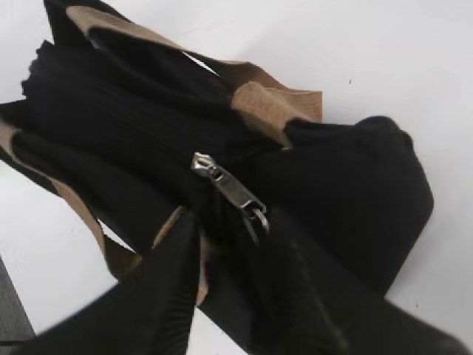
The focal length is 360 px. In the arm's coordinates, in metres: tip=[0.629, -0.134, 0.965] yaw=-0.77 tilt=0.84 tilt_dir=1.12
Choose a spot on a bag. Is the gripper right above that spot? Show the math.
Bag: pixel (278, 281)
Where the gripper would land: (307, 273)
Error right in the image ≈ 0.016 m, ignoring height (the point only appears left of the landing spot because of the viewpoint)
Error up in the image ≈ -0.014 m
Image right, in the arm's axes = (cos(yaw), sin(yaw)) = (cos(-0.77), sin(-0.77)) = (0.718, -0.696)
Image up, in the arm's axes = (-sin(yaw), cos(yaw)) = (0.696, 0.718)
Move = error right × image right + error up × image up = 0.016 × (0.718, -0.696) + (-0.014) × (0.696, 0.718) = (0.002, -0.021) m
New position = tip + move = (0.629, -0.134) + (0.002, -0.021) = (0.631, -0.155) m
Length of the move = √(0.002² + (-0.021)²) = 0.021 m
Lined up (within 0.02 m)? 0.021 ≥ 0.02, so no
